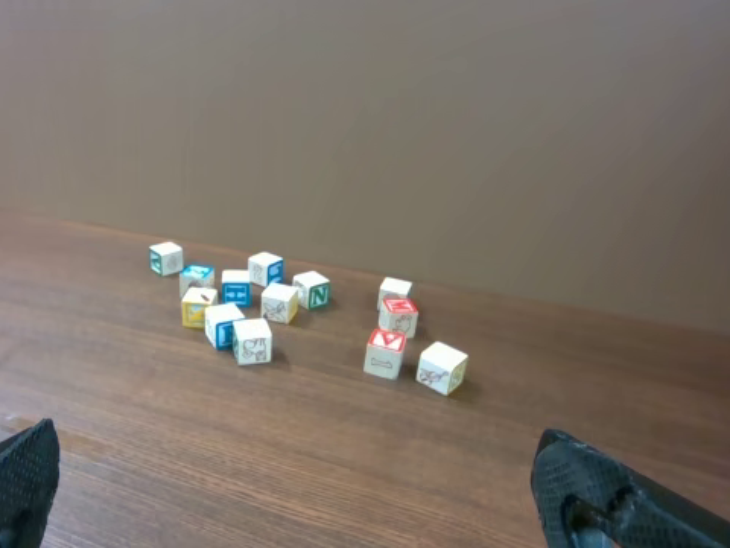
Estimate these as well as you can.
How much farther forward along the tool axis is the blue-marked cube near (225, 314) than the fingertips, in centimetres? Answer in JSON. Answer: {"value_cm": 33.4}
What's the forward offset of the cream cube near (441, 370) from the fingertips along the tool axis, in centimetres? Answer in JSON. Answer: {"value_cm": 27.2}
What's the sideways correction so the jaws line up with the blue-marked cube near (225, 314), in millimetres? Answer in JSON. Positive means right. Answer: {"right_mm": -69}
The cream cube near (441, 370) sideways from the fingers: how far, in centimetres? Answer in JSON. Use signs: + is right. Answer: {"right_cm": 12.0}
